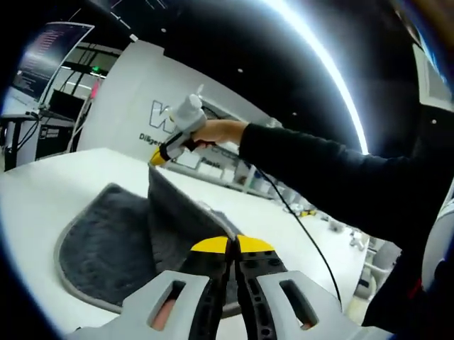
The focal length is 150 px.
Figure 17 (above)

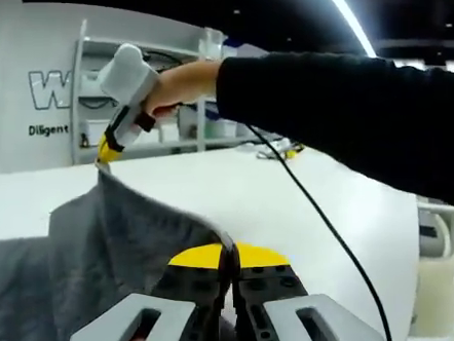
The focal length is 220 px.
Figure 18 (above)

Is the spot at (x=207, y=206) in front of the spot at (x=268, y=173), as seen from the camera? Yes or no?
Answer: Yes.
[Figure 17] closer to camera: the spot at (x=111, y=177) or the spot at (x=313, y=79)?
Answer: spot at (x=111, y=177)
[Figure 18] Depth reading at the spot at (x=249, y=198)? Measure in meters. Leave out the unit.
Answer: 0.55
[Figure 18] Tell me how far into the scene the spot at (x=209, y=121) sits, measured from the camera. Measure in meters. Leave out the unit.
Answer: 3.33
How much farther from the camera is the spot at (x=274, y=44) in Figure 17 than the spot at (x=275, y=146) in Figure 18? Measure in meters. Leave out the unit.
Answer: 0.40
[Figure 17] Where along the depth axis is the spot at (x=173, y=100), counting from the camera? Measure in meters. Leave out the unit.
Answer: 2.46
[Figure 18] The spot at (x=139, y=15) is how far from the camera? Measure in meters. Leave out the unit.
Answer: 2.34
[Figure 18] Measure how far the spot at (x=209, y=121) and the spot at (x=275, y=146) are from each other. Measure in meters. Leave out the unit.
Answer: 2.34
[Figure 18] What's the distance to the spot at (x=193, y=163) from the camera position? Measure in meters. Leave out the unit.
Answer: 0.99
